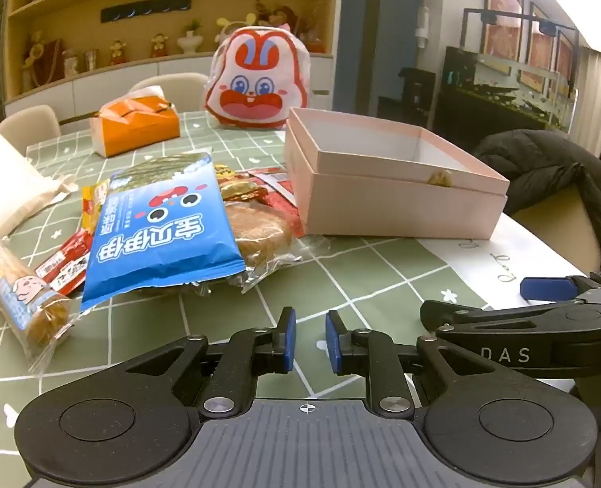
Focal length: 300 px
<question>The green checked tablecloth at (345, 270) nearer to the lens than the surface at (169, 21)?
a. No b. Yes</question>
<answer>b. Yes</answer>
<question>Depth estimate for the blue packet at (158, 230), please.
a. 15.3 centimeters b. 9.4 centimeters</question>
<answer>a. 15.3 centimeters</answer>
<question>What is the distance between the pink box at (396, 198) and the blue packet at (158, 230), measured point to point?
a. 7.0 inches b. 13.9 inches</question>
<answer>a. 7.0 inches</answer>
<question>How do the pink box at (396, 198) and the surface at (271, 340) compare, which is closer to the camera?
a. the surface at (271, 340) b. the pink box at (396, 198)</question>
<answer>a. the surface at (271, 340)</answer>
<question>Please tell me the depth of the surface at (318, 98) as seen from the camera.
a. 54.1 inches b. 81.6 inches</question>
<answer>a. 54.1 inches</answer>
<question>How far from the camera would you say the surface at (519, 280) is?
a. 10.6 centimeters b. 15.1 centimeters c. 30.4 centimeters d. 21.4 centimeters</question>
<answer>d. 21.4 centimeters</answer>
